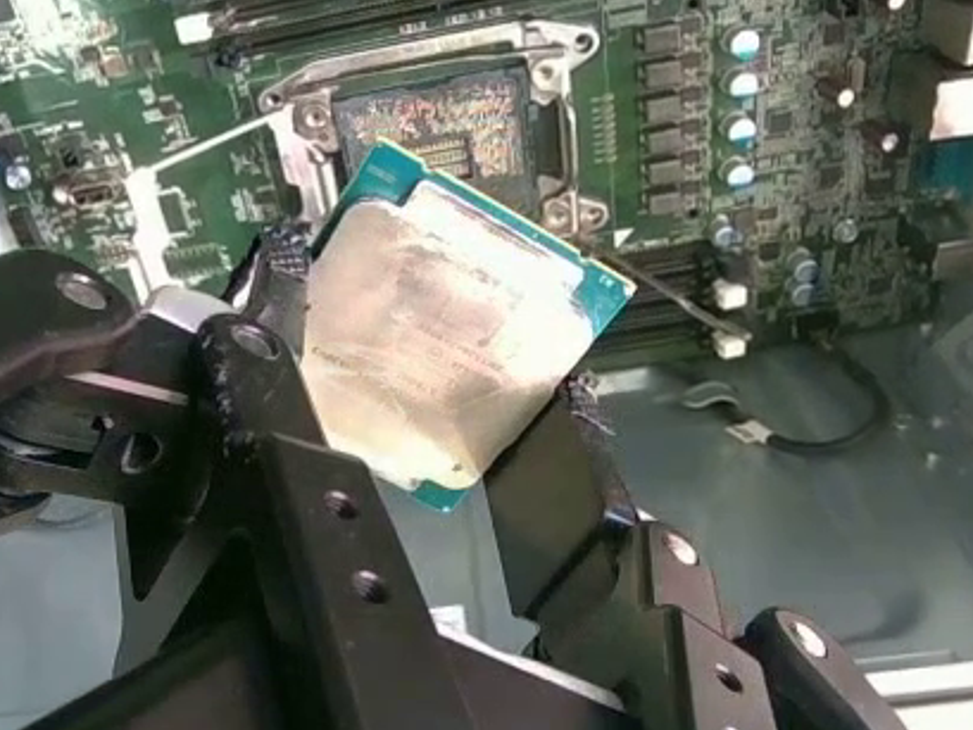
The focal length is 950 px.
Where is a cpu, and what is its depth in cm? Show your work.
Pixel: (436, 348)
Edge pixels: (312, 263), (547, 403)
Size in pixels = sqrt((547 - 312)^2 + (403 - 263)^2) = 274 px
Physical size ≈ 4.3 cm
Distance from the camera = focal length * physical size / size in pixels = 950 * 4.3 / 274 = 14.9 cm
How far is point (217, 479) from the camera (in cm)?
9.6
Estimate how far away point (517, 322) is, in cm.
14.0
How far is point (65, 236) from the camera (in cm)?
31.8
